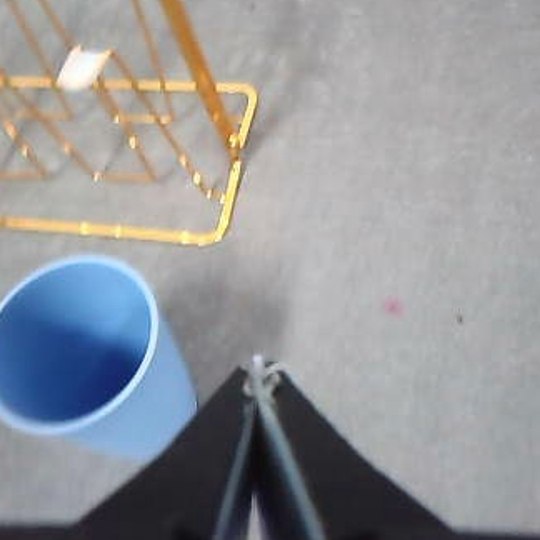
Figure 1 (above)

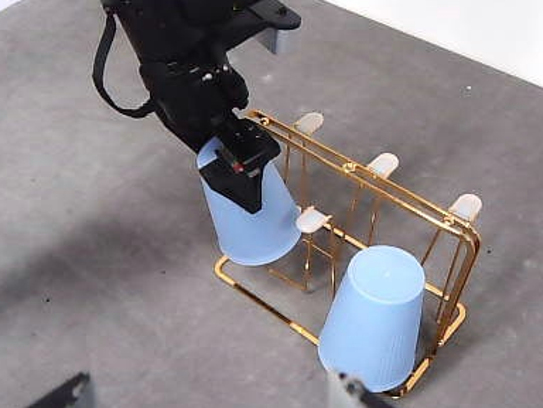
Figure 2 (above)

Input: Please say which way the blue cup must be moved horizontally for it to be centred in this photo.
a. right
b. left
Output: b
